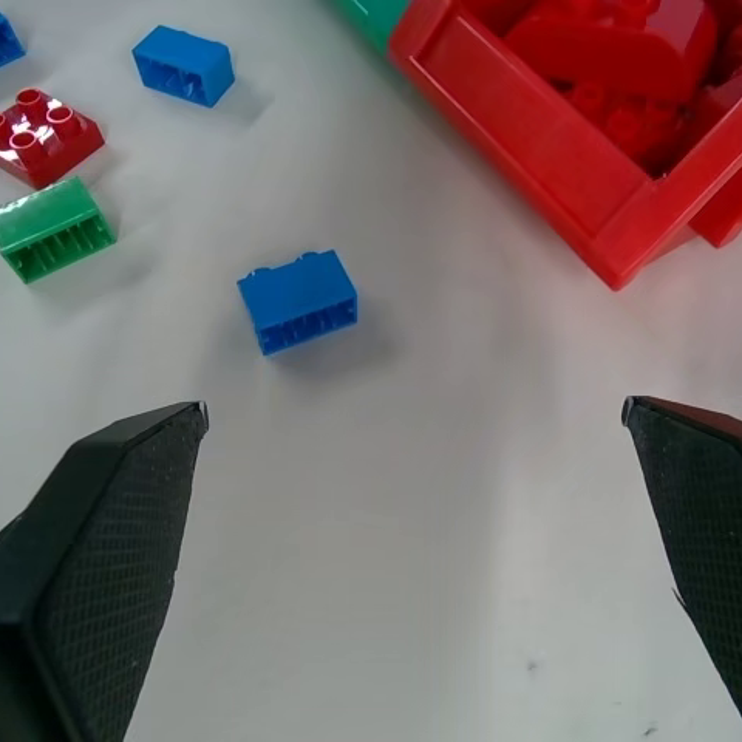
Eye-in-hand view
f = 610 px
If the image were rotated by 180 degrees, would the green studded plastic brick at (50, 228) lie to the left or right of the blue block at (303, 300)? Right
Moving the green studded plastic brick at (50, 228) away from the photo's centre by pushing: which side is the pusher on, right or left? Right
